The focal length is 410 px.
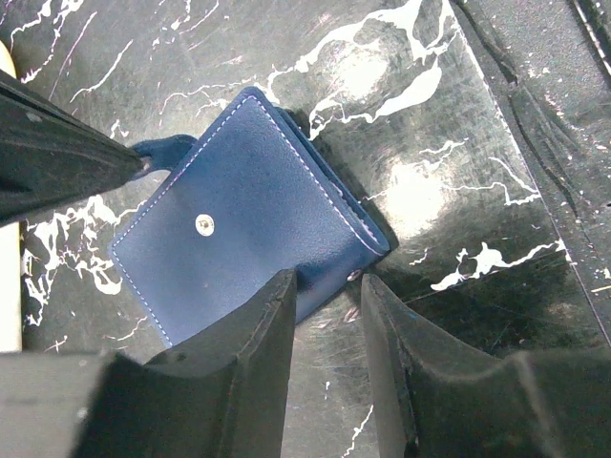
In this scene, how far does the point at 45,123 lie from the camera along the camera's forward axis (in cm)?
11.9

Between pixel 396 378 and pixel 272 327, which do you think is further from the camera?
pixel 272 327

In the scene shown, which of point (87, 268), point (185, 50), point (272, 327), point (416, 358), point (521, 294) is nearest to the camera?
point (416, 358)

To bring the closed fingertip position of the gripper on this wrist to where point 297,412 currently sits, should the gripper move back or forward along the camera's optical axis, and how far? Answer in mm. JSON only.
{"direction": "forward", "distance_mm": 29}

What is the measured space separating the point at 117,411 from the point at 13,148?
0.343 feet

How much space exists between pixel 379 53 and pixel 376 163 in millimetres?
39

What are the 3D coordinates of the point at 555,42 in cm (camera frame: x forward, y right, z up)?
(12.9, 8.2, 6.1)

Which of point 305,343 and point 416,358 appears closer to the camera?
point 416,358

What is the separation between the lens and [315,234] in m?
0.144

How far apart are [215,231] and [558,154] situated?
12.7 centimetres

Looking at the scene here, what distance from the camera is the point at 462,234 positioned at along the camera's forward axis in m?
0.139

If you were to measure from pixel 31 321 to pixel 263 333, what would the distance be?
240mm

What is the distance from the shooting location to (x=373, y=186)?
0.153 meters

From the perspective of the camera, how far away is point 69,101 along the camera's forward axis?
0.751ft

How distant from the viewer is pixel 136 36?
0.202m

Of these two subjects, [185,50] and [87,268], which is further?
[87,268]

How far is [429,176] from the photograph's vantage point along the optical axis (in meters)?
0.143

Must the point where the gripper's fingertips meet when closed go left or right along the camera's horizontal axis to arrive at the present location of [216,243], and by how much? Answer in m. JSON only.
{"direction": "left", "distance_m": 0.043}

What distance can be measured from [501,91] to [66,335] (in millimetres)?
260

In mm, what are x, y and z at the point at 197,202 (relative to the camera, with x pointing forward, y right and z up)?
(166, -42, 10)

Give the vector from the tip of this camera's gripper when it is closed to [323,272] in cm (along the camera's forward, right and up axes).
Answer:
(-0.4, -0.1, 0.4)

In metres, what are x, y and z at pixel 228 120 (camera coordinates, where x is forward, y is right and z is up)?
(0.155, -0.028, 0.040)

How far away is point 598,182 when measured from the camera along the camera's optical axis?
0.420 feet

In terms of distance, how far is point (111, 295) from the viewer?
0.227 metres

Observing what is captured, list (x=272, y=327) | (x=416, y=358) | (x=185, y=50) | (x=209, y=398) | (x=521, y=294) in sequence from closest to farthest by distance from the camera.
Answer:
(x=209, y=398) < (x=416, y=358) < (x=272, y=327) < (x=521, y=294) < (x=185, y=50)

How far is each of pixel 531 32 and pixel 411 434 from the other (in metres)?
0.134

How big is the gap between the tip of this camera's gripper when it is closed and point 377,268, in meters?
0.021
